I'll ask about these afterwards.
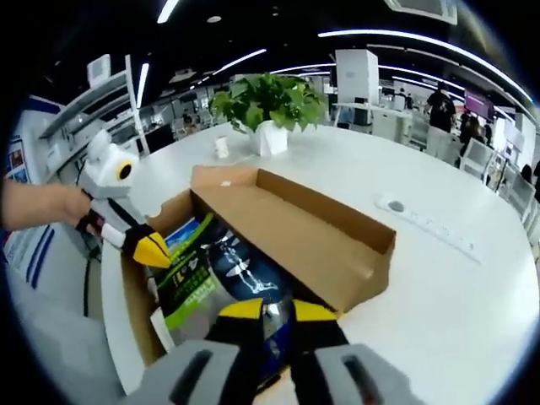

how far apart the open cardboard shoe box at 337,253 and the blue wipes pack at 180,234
Around 0.253 m.
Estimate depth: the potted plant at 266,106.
Around 0.453 m.
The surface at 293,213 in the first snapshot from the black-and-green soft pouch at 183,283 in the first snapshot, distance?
Around 0.191 m.
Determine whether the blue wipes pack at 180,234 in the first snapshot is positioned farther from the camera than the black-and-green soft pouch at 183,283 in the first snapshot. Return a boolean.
True
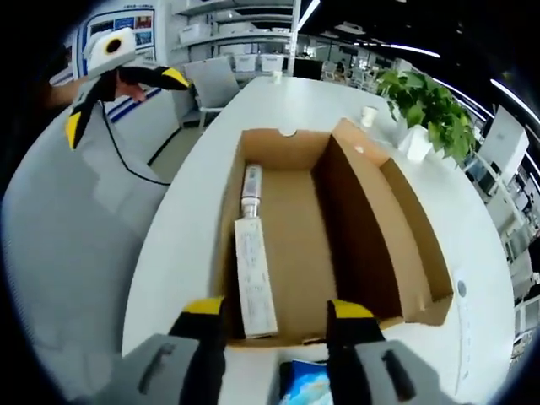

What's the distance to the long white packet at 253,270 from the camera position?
Around 0.152 m.
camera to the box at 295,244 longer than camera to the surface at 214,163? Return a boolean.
False
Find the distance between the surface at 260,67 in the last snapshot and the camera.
Around 1.584 m.
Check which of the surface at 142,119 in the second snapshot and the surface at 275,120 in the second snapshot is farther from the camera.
The surface at 142,119 in the second snapshot.
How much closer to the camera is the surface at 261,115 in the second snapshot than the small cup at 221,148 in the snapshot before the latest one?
0.108 m.
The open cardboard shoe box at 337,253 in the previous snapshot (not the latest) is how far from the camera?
Around 0.194 m.
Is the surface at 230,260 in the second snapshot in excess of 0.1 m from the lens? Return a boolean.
True
